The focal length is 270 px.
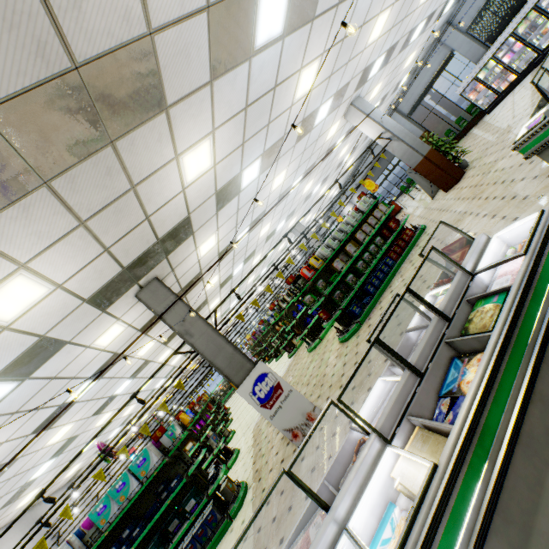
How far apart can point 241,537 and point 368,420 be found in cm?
147

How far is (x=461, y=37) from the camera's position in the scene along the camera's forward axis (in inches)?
578

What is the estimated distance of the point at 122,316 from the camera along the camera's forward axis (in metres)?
6.90

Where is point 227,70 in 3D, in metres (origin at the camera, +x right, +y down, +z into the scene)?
(-0.72, -3.12, 4.21)

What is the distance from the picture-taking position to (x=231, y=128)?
5.29 m

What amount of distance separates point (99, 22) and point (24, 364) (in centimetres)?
554

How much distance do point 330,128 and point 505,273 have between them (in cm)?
989

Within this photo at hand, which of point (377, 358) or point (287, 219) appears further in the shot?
point (287, 219)

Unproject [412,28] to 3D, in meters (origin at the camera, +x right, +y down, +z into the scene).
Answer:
(5.27, -9.41, 10.51)

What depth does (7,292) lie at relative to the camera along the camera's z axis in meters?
3.67

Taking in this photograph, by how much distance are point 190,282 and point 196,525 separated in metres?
6.29

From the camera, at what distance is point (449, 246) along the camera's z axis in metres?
3.42

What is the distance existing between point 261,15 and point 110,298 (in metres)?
5.73

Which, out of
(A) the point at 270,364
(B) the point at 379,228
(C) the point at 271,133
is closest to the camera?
(C) the point at 271,133

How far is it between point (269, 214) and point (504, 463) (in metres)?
11.0

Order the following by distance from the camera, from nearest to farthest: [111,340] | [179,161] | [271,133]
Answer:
[179,161]
[271,133]
[111,340]

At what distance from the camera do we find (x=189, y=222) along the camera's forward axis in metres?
6.46

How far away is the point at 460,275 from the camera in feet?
9.02

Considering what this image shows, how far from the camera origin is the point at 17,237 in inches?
128

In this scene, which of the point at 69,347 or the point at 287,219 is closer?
the point at 69,347

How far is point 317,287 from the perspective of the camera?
322 inches

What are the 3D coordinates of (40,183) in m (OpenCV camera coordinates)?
(-2.60, -1.02, 3.06)
